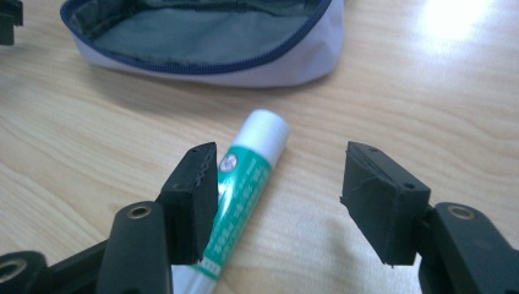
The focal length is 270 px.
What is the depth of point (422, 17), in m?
0.21
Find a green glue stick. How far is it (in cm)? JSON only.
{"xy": [247, 163], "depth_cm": 13.1}
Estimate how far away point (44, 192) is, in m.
0.16
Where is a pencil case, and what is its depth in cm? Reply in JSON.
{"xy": [245, 43], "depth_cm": 21.3}
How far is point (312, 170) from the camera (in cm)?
14.6
